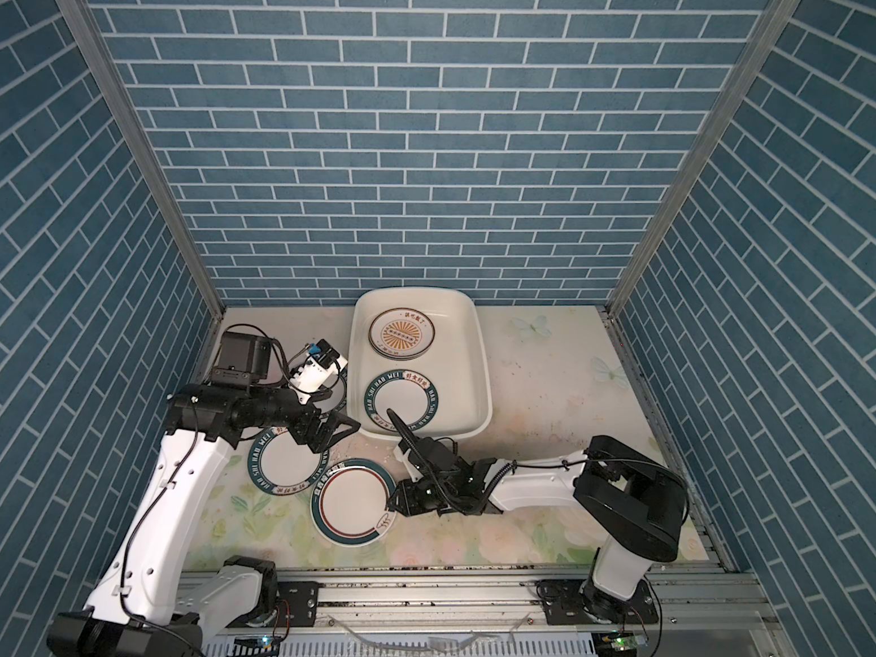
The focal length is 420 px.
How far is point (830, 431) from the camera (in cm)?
64.2
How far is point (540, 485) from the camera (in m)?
0.552
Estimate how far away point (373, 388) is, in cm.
104.1
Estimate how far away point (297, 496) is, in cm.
88.1
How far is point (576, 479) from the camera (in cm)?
50.5
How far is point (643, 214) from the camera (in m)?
1.044
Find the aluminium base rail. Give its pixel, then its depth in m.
(693, 599), 0.772 m
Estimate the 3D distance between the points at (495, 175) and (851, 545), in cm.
89.2
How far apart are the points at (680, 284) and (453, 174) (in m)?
0.599
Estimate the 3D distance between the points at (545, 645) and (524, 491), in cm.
34.7
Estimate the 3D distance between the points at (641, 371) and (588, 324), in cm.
19.0
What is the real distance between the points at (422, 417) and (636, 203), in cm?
73.7
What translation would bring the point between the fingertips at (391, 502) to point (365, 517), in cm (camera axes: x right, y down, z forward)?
-5.4, 2.4, -1.9
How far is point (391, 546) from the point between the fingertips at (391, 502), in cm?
8.4
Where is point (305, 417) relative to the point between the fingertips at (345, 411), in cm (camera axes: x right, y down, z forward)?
-4.4, -0.6, -9.5
